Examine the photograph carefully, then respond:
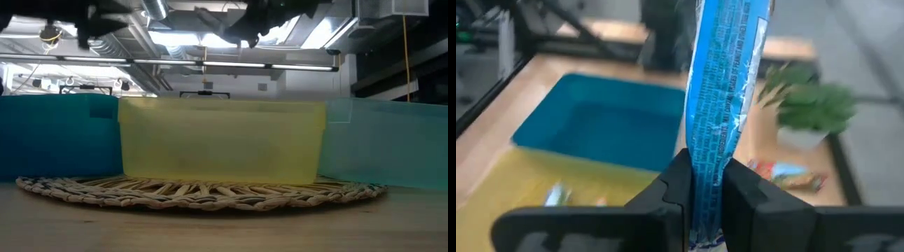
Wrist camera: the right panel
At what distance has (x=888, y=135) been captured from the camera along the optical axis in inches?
59.64

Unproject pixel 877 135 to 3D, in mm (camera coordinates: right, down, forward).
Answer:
(1334, 66, 1512)

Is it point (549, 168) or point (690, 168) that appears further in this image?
point (549, 168)

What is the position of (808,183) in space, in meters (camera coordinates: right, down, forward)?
(0.212, 0.096, 0.370)

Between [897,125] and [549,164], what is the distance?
2.11 m

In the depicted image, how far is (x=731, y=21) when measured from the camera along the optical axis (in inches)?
3.10

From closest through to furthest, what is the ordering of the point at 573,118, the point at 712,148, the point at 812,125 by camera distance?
the point at 712,148 → the point at 812,125 → the point at 573,118

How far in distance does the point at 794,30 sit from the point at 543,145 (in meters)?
2.57

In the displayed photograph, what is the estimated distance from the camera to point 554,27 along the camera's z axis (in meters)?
0.66

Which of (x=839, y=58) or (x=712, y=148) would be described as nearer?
(x=712, y=148)

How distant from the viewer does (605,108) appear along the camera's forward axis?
1.573ft

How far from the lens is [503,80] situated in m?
0.54

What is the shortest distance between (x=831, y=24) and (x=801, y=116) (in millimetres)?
2720

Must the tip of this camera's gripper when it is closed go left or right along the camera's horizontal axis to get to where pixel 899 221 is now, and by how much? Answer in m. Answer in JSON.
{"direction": "right", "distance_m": 0.023}

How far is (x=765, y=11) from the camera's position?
7.9cm

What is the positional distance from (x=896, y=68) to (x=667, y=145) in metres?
2.51

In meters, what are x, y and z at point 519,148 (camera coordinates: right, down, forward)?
(-0.243, 0.034, 0.341)

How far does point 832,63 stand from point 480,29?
2357 mm

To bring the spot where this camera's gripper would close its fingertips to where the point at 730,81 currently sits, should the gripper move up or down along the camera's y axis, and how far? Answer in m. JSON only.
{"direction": "up", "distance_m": 0.034}

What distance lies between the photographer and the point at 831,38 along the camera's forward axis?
221.8 centimetres

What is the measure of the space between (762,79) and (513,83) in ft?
1.97

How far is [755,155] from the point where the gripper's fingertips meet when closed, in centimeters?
34.4

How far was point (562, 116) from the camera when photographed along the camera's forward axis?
0.45m

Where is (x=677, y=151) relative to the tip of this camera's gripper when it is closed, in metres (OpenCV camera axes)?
(-0.016, 0.030, 0.313)

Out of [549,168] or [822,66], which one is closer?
[549,168]

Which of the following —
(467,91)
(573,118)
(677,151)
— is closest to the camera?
(677,151)

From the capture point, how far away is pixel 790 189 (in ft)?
1.24
